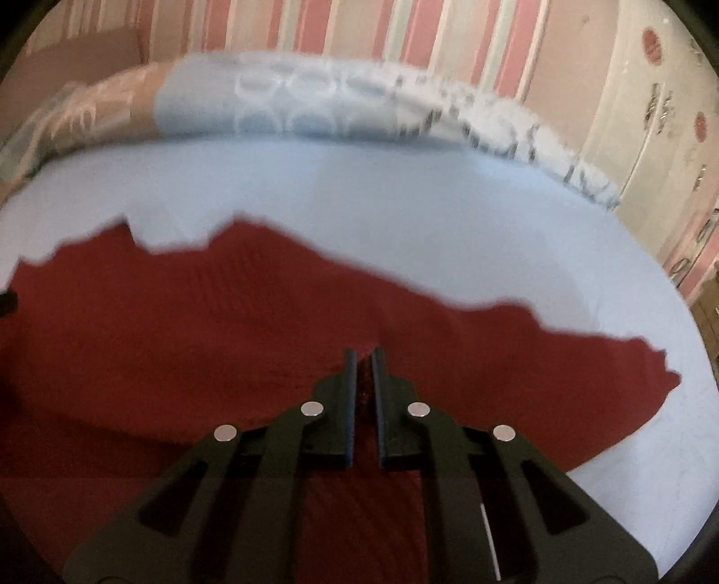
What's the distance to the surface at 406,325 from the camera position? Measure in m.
0.180
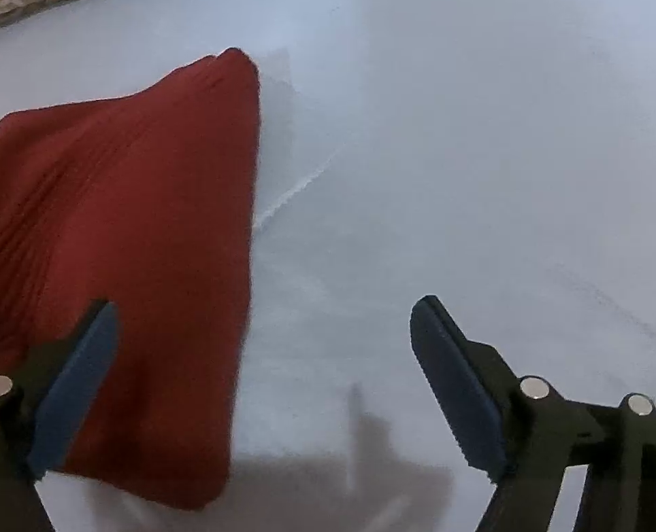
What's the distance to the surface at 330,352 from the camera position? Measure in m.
0.210
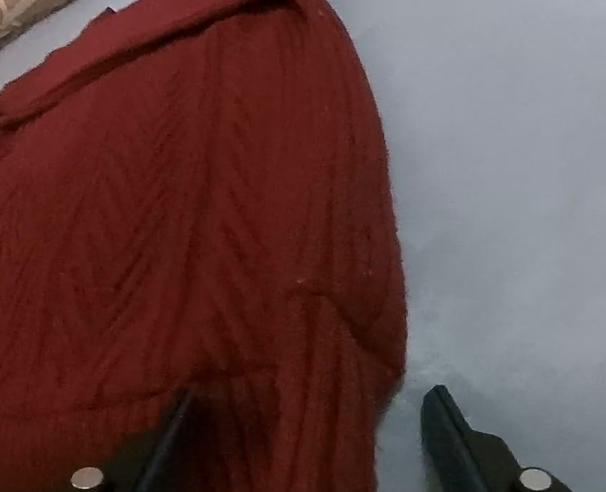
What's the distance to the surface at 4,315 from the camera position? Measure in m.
0.198
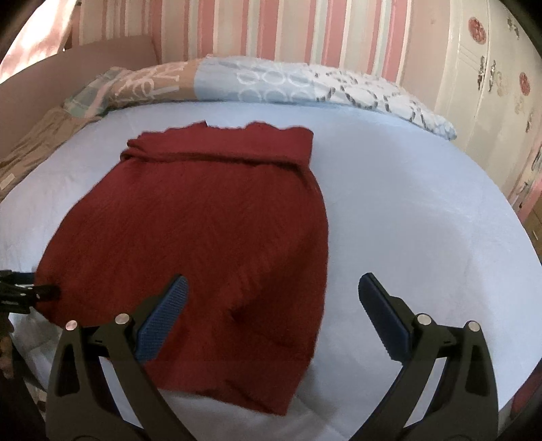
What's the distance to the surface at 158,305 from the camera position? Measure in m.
0.075
